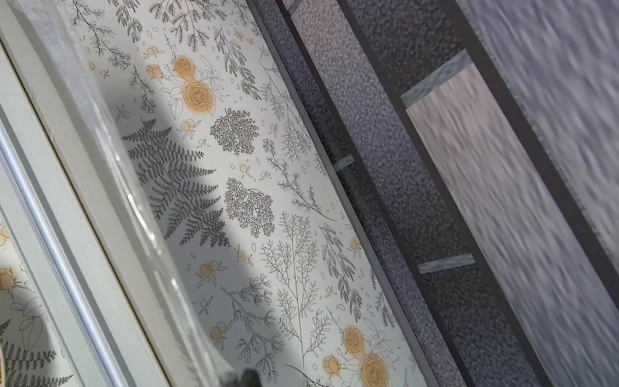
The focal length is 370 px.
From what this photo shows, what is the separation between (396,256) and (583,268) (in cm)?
18.3

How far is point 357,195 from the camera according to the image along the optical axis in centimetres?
52.4

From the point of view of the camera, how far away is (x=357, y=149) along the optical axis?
19.71 inches

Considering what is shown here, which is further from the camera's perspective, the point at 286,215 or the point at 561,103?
the point at 286,215

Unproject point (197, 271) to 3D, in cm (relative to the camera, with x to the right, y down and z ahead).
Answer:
(-11.6, 7.5, 36.5)

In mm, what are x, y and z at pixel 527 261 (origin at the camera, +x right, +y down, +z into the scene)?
(201, 60, 405)

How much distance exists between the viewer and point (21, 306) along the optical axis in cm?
27.1

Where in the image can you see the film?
(72, 79)

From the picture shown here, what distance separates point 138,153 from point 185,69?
4.92 inches

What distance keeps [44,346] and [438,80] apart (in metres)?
0.44

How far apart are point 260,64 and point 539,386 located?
0.46 m

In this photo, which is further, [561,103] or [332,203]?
[332,203]

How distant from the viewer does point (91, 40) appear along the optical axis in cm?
37.3

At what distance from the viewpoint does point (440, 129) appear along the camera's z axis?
0.42m

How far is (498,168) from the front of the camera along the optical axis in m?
0.40

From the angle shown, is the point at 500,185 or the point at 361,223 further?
the point at 361,223

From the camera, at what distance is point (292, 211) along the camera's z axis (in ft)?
1.48

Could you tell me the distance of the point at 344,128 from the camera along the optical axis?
0.50 meters

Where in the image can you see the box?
[55,222]
